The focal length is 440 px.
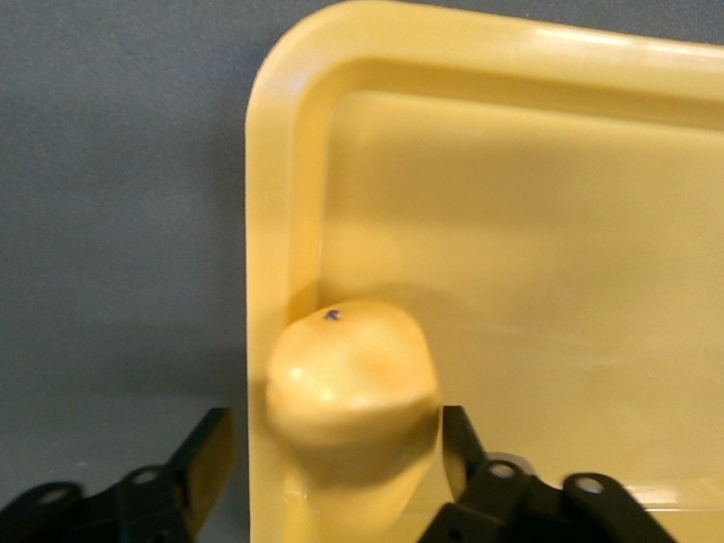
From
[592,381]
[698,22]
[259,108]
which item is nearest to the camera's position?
[259,108]

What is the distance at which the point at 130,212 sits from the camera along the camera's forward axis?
0.162 m

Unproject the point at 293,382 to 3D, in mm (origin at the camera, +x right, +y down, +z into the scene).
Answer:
(-23, 33, 137)

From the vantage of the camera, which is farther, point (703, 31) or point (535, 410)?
point (535, 410)

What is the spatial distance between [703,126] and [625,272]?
0.060 m

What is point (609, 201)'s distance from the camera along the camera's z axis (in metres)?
0.170

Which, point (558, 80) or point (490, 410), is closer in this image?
point (558, 80)

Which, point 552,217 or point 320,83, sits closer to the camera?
point 320,83

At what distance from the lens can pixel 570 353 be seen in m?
0.199

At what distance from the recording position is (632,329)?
196 millimetres

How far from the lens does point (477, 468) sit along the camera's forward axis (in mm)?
115

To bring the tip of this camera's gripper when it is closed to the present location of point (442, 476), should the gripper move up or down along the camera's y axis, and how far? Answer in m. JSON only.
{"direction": "down", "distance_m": 0.040}

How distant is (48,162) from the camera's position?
0.152 metres

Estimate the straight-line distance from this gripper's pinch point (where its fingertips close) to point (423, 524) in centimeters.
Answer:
10.9

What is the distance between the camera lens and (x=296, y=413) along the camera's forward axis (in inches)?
5.46

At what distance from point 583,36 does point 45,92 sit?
17.0cm

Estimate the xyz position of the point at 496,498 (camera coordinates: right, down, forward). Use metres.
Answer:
(0.030, 0.050, 0.099)

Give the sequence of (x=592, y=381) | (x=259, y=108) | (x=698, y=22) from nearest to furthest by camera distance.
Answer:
(x=259, y=108), (x=698, y=22), (x=592, y=381)

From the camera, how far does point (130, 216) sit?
0.534ft

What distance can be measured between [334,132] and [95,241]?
100mm

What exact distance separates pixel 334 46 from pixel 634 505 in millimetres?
136

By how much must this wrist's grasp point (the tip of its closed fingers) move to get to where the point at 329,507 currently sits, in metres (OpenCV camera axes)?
(-0.003, 0.024, -0.002)

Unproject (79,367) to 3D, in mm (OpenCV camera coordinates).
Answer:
(-124, 39, 188)

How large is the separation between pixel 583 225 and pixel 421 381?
9.3cm

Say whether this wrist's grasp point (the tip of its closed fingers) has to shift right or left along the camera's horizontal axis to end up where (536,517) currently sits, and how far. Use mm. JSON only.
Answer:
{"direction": "right", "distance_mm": 50}

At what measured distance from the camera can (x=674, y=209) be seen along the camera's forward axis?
17.4cm

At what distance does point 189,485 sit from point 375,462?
0.060 metres
